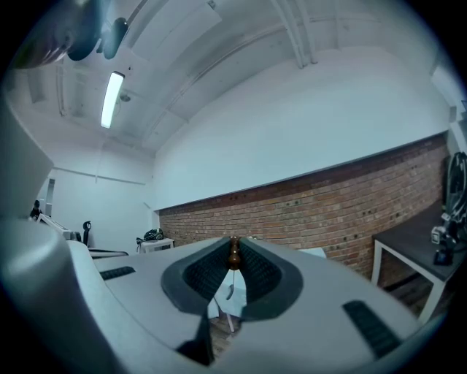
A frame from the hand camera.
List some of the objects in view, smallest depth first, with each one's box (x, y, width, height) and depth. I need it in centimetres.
white table: [139, 238, 35, 15]; 157.5 cm
black electronic device: [136, 228, 28, 23]; 190.1 cm

